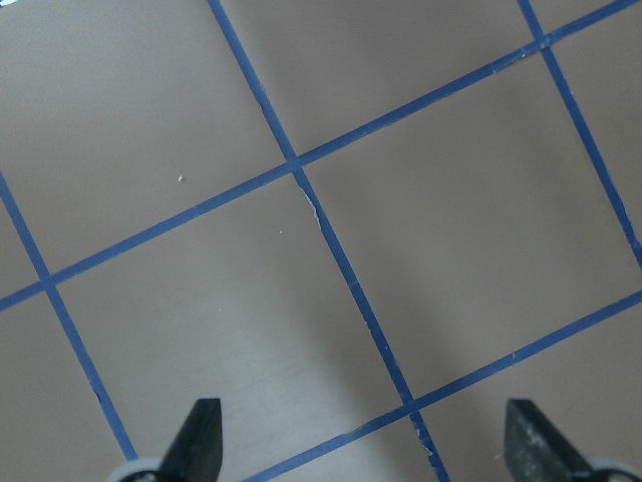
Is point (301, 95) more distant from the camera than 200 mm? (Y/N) Y
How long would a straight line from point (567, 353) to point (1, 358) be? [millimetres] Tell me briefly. The vector from point (567, 353) to point (1, 358) has a length of 501 mm.
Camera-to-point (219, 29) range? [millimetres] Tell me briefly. In camera coordinates, point (219, 29) has a depth of 408 mm.
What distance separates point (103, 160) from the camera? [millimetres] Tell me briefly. The camera is separated from point (103, 160) by 408 mm.
